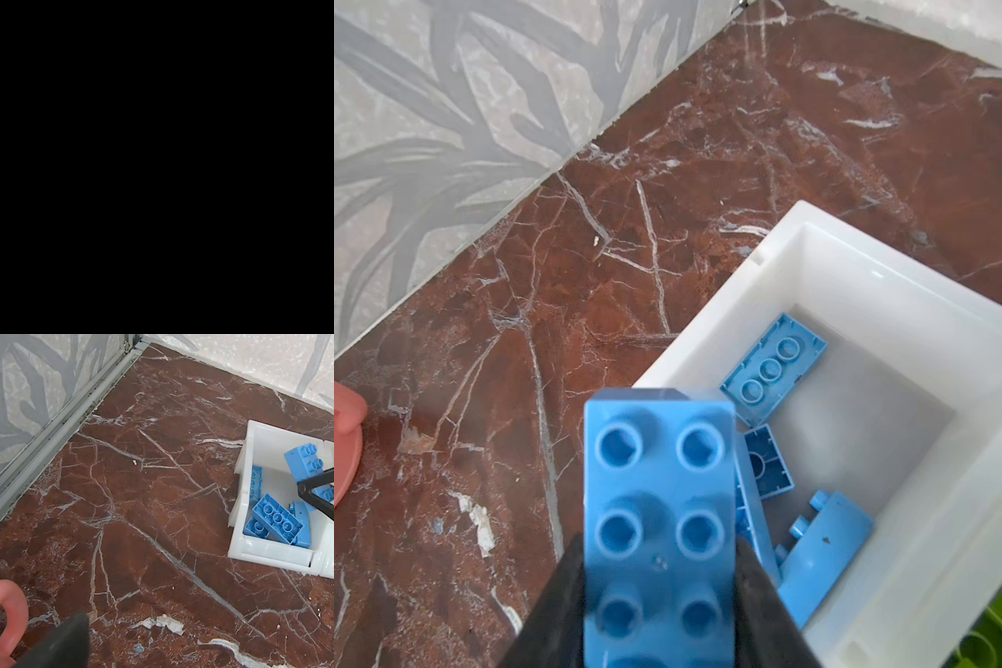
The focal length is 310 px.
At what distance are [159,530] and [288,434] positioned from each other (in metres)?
0.223

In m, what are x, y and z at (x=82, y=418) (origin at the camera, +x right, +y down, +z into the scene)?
(-0.126, -0.122, 0.509)

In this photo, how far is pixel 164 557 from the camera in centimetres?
40.3

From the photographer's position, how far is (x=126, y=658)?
0.348 metres

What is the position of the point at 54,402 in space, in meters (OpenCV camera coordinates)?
(-0.183, -0.157, 0.561)

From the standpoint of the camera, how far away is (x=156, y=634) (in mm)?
360

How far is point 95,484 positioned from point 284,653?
308 mm

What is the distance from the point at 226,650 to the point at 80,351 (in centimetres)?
50.4

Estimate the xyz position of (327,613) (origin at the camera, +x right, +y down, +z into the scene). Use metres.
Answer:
(0.204, 0.135, 0.375)

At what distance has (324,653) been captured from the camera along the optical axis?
352mm

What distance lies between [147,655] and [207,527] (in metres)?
0.154

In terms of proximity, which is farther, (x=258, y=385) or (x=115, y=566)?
(x=258, y=385)

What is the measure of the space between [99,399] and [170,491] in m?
0.201

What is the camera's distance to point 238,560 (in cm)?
40.5

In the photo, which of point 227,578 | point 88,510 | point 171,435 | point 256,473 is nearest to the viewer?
point 227,578

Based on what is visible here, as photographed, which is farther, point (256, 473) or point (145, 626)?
point (256, 473)

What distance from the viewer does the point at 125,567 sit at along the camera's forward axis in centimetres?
39.5

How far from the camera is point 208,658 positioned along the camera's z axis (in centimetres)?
34.8

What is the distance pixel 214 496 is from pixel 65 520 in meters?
0.193

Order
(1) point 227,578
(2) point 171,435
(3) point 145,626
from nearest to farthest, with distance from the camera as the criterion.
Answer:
(3) point 145,626
(1) point 227,578
(2) point 171,435

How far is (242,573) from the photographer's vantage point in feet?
1.302

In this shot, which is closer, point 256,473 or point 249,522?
point 249,522

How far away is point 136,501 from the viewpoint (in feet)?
1.448
